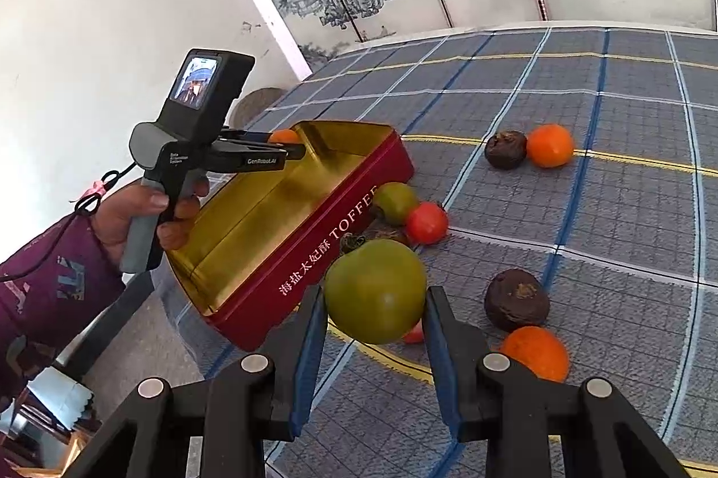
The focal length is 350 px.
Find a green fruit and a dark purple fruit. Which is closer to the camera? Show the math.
Green fruit: pixel (376, 285), depth ~ 10.2 cm
Dark purple fruit: pixel (517, 301), depth ~ 17.8 cm
Depths: 10.2 < 17.8
Answer: green fruit
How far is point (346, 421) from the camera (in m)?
0.185
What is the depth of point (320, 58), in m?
1.812
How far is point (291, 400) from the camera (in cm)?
6.4
